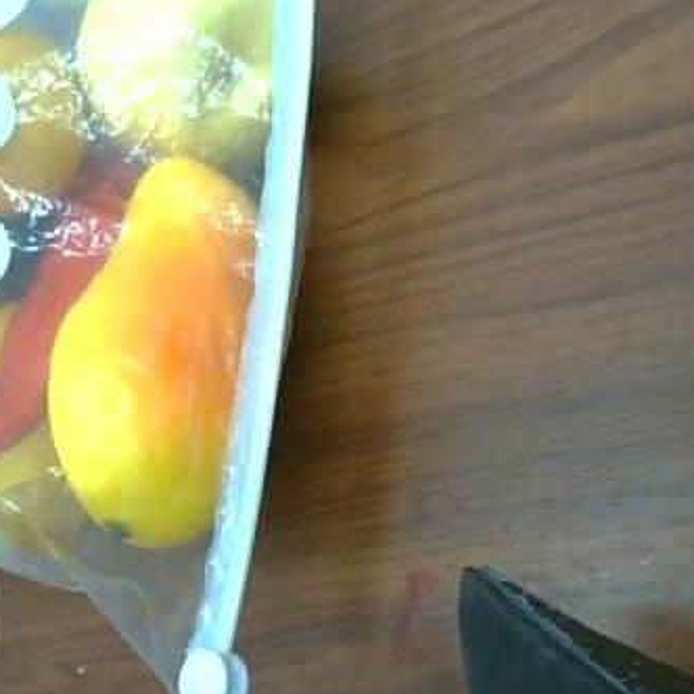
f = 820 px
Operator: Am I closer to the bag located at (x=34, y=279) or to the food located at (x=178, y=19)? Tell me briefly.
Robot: Should be the bag.
